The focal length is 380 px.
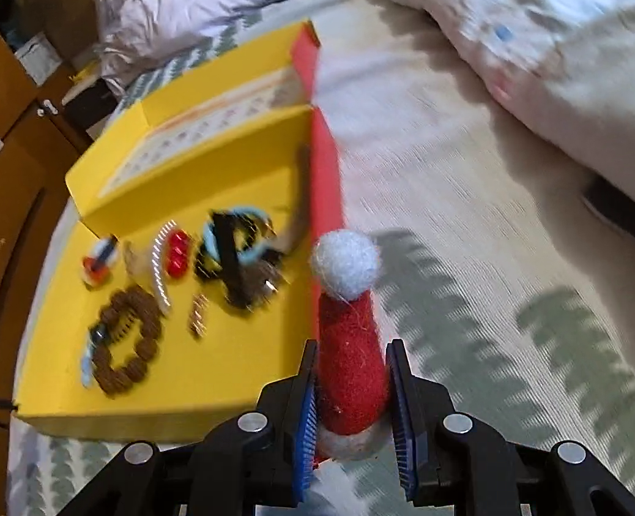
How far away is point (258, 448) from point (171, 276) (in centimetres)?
28.7

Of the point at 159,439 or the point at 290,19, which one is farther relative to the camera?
the point at 290,19

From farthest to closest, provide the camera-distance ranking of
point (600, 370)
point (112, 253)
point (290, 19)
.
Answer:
point (290, 19), point (112, 253), point (600, 370)

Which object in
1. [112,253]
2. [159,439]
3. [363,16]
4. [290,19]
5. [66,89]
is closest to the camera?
[159,439]

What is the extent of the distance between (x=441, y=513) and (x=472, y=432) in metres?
0.132

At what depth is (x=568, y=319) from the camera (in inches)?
7.45

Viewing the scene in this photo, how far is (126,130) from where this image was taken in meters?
0.525

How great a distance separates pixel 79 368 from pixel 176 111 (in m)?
0.424

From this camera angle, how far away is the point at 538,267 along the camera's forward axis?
217 millimetres

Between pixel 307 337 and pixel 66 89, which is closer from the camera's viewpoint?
pixel 307 337

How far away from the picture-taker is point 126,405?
26.7 centimetres

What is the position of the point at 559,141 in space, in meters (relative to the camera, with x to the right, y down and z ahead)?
(0.182, -0.090, 0.236)

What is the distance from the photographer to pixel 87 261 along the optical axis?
372 mm

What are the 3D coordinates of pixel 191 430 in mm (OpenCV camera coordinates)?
(-81, 107, 212)

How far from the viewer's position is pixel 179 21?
27.98 inches

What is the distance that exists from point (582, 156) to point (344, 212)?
0.625 feet

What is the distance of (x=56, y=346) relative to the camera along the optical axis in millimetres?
332

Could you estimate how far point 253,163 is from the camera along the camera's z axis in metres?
0.364

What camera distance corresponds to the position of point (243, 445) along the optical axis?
0.233 feet

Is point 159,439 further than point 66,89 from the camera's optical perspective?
No

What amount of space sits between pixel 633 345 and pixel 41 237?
1.450 m

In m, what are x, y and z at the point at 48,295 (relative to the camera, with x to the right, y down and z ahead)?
(-0.299, 0.040, 0.340)

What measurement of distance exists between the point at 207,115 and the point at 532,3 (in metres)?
0.403
